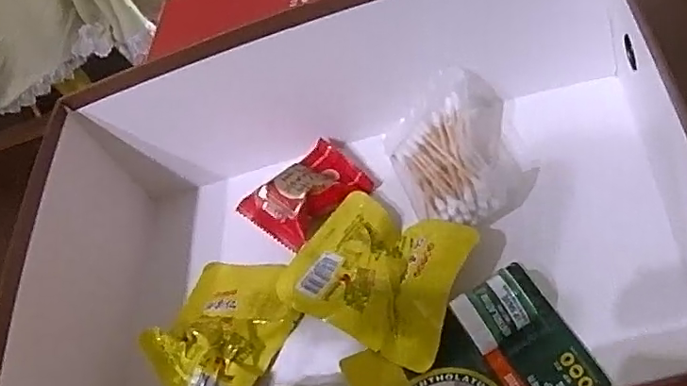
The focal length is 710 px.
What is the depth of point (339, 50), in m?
0.39
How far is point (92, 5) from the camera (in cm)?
134.4
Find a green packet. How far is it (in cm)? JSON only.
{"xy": [511, 352], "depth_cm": 35.1}
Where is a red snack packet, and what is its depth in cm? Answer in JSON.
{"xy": [307, 190], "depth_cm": 41.1}
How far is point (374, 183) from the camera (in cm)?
43.5
